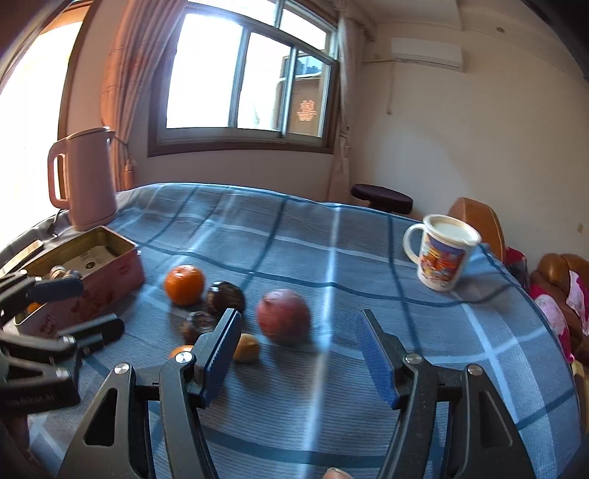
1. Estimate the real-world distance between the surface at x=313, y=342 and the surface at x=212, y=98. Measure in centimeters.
156.2 cm
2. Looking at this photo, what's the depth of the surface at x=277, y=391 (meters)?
0.152 m
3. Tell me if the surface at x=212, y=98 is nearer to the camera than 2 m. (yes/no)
yes
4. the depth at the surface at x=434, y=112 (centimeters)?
163.0 cm
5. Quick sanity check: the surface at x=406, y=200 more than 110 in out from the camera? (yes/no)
no
